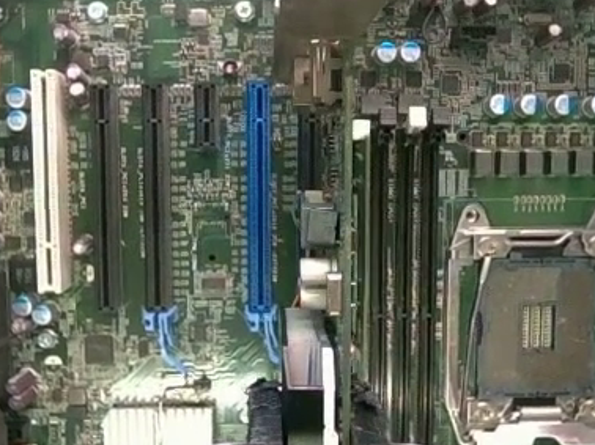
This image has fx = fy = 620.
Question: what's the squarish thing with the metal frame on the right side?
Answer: it's a cpu socket.

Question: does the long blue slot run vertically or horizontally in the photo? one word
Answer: vertically

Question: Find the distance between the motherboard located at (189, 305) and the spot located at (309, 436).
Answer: 5.3 inches

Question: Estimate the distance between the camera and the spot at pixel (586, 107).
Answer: 10.0 inches

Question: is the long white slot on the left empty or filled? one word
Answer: empty

